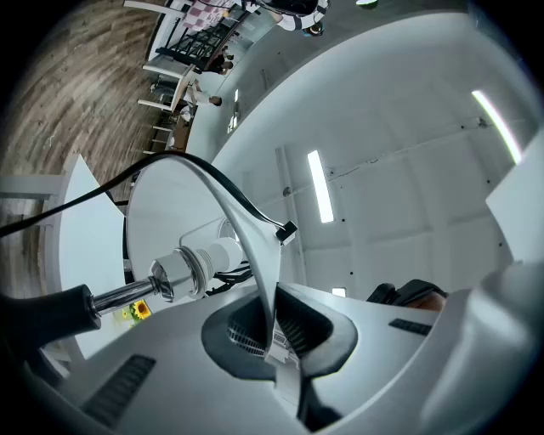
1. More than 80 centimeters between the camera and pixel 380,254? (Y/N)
Y
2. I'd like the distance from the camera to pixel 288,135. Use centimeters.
306.9 centimeters
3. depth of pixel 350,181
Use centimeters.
225.3 centimeters
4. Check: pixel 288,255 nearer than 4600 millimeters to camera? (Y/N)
Y
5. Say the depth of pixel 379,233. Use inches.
74.1 inches
